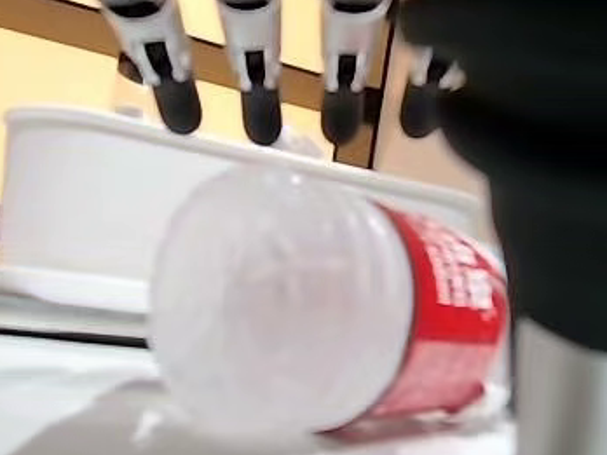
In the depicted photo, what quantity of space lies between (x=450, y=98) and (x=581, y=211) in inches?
0.80

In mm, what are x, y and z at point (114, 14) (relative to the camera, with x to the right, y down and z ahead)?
(-42, -46, 129)

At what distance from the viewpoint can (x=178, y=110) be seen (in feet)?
0.523

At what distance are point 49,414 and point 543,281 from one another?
128 millimetres

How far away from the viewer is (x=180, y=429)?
0.138 metres

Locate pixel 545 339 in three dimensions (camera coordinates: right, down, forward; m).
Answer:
(0.028, 0.013, 0.061)

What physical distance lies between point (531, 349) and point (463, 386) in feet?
0.340

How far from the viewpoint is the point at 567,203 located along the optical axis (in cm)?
5.3

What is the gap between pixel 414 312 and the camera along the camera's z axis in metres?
0.137

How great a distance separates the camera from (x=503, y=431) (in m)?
0.194

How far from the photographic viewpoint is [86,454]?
0.375 feet

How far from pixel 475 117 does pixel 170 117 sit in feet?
0.385

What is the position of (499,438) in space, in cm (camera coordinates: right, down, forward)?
(6.8, 7.3, 18.0)

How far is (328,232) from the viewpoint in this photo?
0.132 metres

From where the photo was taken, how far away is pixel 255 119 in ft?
0.553

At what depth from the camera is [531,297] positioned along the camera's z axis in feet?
0.199
